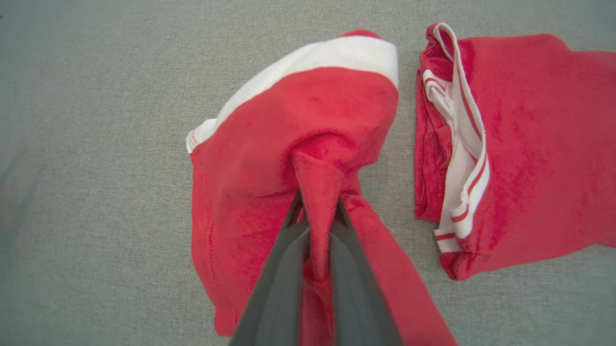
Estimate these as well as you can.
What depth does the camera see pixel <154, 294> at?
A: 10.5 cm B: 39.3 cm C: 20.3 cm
C: 20.3 cm
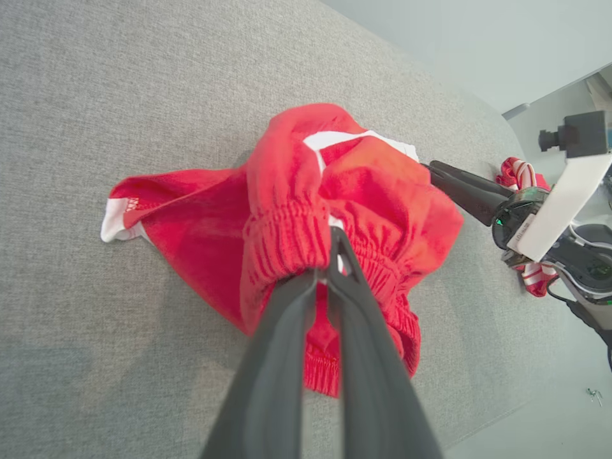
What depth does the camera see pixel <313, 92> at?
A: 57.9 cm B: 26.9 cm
B: 26.9 cm
